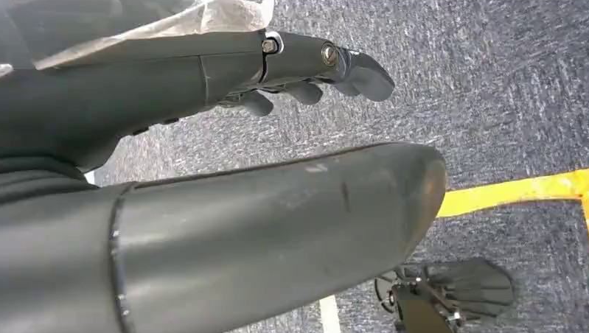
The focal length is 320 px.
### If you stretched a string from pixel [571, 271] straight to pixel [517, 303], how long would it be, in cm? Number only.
8.8

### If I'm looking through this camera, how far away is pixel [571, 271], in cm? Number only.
43.4

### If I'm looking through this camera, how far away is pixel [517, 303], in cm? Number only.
46.6

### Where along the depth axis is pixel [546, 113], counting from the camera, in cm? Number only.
45.9

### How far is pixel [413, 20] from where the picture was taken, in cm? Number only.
57.7

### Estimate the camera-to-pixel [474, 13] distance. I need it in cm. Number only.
52.0

